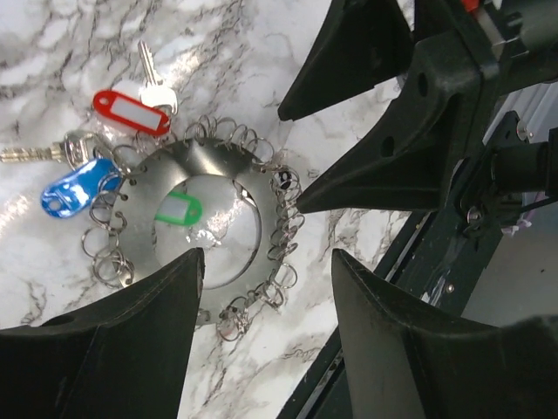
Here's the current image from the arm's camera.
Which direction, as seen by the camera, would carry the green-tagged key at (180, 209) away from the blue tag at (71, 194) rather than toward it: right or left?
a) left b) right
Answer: b)
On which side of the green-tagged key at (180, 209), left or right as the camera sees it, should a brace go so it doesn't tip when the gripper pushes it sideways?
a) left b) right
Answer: a)
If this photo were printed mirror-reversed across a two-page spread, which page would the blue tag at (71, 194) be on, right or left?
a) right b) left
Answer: a)
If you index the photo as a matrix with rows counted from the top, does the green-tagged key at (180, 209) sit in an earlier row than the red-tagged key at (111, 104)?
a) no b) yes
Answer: a)
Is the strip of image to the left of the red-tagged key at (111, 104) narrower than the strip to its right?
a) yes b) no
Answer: a)
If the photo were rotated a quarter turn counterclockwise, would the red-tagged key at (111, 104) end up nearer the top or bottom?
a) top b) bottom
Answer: b)
